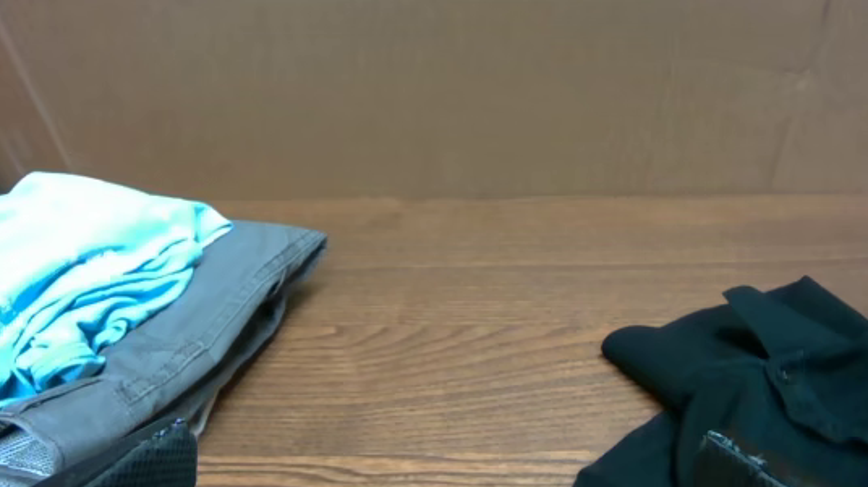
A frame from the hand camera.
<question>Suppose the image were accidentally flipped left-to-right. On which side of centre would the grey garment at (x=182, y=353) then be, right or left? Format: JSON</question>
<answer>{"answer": "right"}</answer>
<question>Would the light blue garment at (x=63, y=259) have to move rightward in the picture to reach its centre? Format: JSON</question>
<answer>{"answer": "yes"}</answer>
